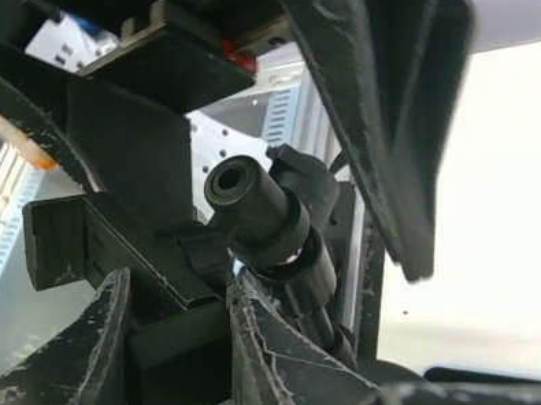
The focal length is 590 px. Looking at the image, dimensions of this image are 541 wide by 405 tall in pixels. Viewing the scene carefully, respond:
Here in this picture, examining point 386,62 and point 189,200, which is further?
point 189,200

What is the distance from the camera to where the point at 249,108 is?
73.2 cm

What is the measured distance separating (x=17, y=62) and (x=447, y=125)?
13.4cm

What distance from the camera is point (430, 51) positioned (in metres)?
0.175

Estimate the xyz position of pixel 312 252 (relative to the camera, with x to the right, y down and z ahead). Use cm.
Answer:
(1.3, 1.6, 19.7)

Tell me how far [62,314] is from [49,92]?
1.685ft

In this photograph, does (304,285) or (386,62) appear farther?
(304,285)

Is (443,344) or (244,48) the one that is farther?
(443,344)

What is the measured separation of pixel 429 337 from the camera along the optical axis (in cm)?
49.4

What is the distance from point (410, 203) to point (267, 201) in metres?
0.039

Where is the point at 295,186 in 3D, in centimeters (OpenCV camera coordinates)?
(1.7, -1.2, 44.8)

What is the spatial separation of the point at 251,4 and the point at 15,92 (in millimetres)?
82

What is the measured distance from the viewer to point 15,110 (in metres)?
0.188

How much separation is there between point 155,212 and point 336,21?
0.106m

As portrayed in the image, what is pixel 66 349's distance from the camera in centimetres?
8.9

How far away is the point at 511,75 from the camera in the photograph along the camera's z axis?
24.25 inches

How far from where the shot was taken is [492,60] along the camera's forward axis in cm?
63.6

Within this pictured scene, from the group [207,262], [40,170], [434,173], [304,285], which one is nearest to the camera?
[207,262]

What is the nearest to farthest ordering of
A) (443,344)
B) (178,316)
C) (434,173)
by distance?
(178,316) < (434,173) < (443,344)

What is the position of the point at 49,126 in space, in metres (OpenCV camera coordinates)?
(-0.074, -0.026, 0.191)

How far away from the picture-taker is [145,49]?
19.6cm

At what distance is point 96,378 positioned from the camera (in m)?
0.079
